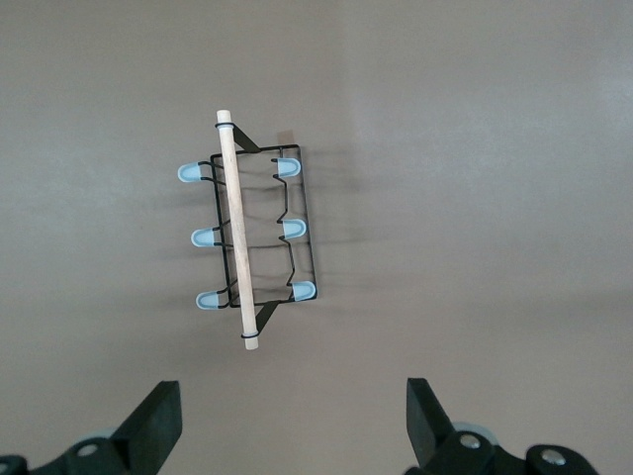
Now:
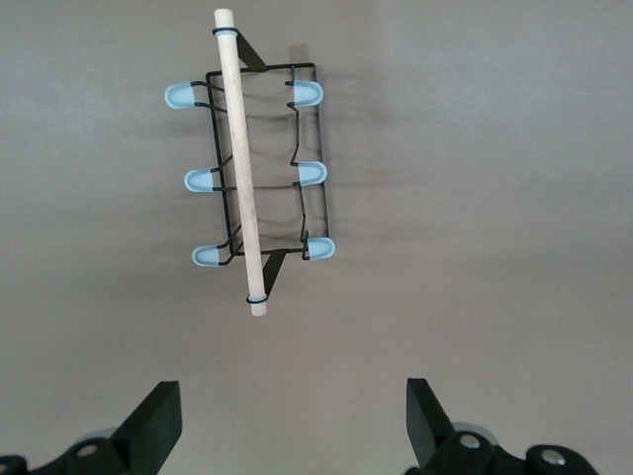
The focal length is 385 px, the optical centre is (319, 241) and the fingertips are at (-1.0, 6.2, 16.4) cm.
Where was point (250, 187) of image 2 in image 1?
[244, 241]
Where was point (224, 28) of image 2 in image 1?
[223, 123]
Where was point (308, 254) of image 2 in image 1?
[293, 296]
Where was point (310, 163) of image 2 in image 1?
[292, 221]
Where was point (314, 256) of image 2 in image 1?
[298, 297]
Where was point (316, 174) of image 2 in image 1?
[298, 229]
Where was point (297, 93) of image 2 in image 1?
[280, 167]
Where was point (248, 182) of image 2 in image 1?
[242, 236]
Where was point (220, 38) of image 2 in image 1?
[220, 129]
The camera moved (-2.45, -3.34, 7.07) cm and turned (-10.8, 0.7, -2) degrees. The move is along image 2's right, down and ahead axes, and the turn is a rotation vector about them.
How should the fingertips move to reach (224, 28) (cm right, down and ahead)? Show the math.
Same point in image 1: (223, 123)
Lens distortion: small
Corrected for the turn = (223, 123) rotated by (10.8, -0.7, 2) degrees = (216, 33)
Parallax in x = 216 − 224 = -8 px, too small to triangulate
Depth ≈ 28.4 cm
Right of the camera ≈ -7.1 cm
Down from the camera ≈ -15.9 cm
Offset = (right, down, depth) − fingertips = (-7.1, -15.9, 28.4) − (-1.0, 6.2, 16.4) = (-6.1, -22.1, 12.0) cm
Between the fingers? no
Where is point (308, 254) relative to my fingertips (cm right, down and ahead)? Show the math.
Same point in image 1: (293, 296)
Lens distortion: small
Corrected for the turn = (293, 296) rotated by (10.8, -0.7, 2) degrees = (288, 222)
Parallax in y = 222 − 254 = -32 px
Pixels from centre = 222 − 241 = -19 px
Depth = (focal length × move down − pixels from centre × move ahead) / parallax = (385 × (-3.34) − (-19) × 7.07) / (-32) = (-1285.9 − (-134.33)) / (-32) = -1151.57 / (-32) = 36.0 cm
Right of the camera = (x − centre x) × depth / focal length = (308 − 319) × 36.0 / 385 = -1.0 cm
Down from the camera = (y − centre y) × depth / focal length = (254 − 241) × 36.0 / 385 = 1.2 cm
Offset = (right, down, depth) − fingertips = (-1.0, 1.2, 36.0) − (-1.0, 6.2, 16.4) = (0.0, -5.0, 19.6) cm
Between the fingers? no
